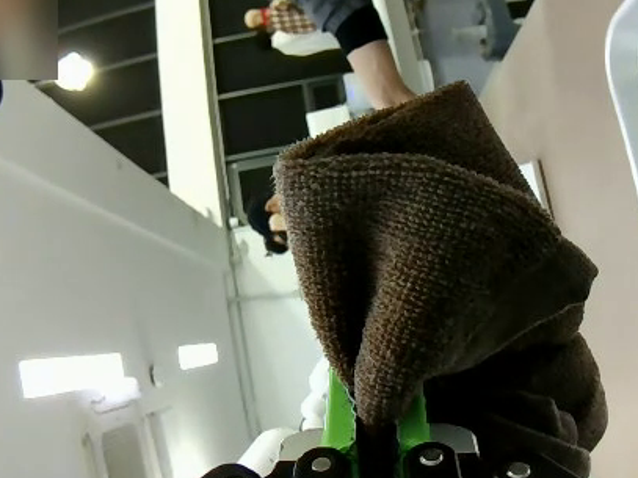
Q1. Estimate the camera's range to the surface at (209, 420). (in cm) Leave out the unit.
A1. 438.5

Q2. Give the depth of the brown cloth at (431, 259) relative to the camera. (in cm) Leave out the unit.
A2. 10.7

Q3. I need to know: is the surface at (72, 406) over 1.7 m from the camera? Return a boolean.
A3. True

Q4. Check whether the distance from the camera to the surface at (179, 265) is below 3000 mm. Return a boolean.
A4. False

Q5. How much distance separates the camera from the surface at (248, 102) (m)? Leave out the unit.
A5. 6.123

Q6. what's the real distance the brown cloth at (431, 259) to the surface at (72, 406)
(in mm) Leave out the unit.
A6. 2869

